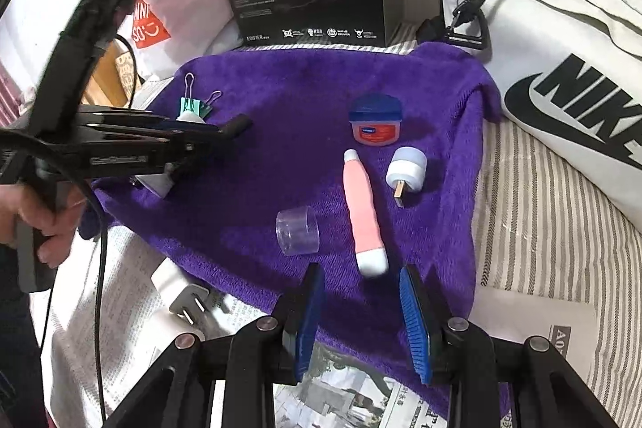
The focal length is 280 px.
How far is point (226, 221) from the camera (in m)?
0.179
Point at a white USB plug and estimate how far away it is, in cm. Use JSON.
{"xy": [406, 172], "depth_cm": 15.7}
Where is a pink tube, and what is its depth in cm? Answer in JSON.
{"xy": [363, 206], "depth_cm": 16.0}
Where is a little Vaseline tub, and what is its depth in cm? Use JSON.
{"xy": [376, 120], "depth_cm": 17.6}
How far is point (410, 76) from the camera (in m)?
0.208
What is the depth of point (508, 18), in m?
0.135
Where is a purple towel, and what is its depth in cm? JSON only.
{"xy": [288, 84], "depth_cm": 24.8}
